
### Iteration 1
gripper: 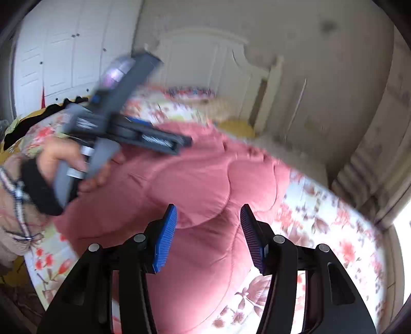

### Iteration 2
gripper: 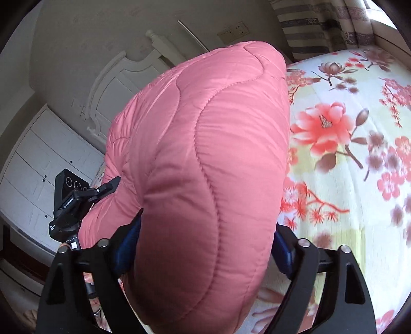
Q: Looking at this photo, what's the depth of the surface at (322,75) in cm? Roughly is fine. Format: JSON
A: {"result_cm": 16}
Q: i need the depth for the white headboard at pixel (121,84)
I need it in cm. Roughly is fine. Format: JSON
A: {"result_cm": 104}
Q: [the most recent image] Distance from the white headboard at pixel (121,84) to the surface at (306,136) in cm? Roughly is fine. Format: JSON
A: {"result_cm": 139}
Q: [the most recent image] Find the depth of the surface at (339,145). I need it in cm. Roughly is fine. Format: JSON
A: {"result_cm": 10}
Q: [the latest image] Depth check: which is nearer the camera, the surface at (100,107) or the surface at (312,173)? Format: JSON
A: {"result": "surface at (312,173)"}
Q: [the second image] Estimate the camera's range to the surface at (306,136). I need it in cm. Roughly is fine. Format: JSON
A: {"result_cm": 13}
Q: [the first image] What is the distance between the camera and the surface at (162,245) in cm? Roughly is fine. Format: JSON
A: {"result_cm": 8}
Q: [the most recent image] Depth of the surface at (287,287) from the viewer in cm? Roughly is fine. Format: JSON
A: {"result_cm": 7}
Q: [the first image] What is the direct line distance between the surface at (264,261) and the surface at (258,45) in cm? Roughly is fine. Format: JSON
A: {"result_cm": 126}
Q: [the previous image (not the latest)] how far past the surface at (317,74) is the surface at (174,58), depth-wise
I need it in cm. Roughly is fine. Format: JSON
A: {"result_cm": 57}
